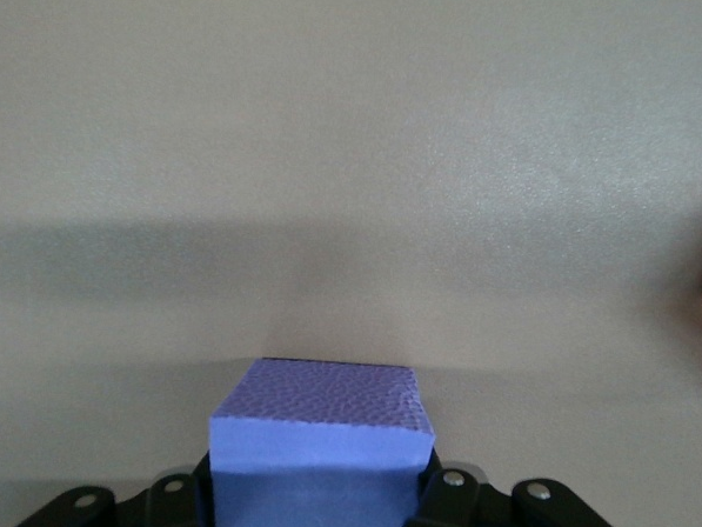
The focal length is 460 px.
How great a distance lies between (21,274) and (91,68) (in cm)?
8.2

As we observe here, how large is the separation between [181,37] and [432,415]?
17.0 centimetres

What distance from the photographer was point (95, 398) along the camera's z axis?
177 mm

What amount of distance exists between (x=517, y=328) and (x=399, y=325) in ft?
0.150

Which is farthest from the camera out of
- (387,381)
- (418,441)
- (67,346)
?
(67,346)

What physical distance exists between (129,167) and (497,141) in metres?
0.137

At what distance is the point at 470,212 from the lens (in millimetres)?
169

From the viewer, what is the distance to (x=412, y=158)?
168mm

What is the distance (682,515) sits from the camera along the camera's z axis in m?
0.179

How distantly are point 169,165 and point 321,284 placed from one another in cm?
7.2

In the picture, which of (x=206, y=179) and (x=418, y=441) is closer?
(x=418, y=441)

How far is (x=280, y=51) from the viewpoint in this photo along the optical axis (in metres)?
0.165

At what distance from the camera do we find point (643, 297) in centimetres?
16.9

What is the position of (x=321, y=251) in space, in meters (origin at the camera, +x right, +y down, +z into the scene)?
(-0.011, -0.005, 0.172)

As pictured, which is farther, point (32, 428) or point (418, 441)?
point (32, 428)

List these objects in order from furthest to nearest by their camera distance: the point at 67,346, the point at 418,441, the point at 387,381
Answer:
1. the point at 67,346
2. the point at 387,381
3. the point at 418,441

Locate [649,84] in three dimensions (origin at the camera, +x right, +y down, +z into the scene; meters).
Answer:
(0.109, -0.065, 0.164)

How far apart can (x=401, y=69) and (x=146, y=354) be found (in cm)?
14.4

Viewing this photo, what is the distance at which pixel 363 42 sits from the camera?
16.4cm

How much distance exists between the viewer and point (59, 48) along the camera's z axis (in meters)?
0.166

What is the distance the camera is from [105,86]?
0.167m

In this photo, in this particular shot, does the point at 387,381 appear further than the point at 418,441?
Yes

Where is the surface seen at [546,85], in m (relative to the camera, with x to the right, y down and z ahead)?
(0.071, -0.065, 0.165)
